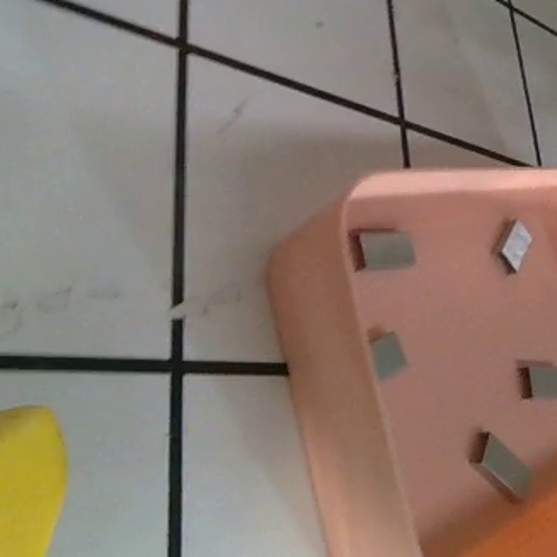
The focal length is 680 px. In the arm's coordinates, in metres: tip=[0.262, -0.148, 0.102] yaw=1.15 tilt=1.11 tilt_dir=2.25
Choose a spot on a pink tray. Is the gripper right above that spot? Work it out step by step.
Pink tray: pixel (525, 554)
Where the gripper would land: (87, 476)
Gap right in the image ≈ 0.145 m
Gap up in the image ≈ -0.018 m
Image right, in the arm's axes = (cos(yaw), sin(yaw)) = (cos(1.15), sin(1.15)) = (0.408, 0.913)
Image up, in the arm's axes = (-sin(yaw), cos(yaw)) = (-0.913, 0.408)
Move = gap right × image right + gap up × image up = 0.145 × (0.408, 0.913) + (-0.018) × (-0.913, 0.408) = (0.076, 0.125) m
Goal = tip + move = (0.262, -0.148) + (0.076, 0.125) = (0.338, -0.023) m
Distance to move = √(0.076² + 0.125²) = 0.146 m
Lined up (within 0.02 m)? 0.146 ≥ 0.02, so no
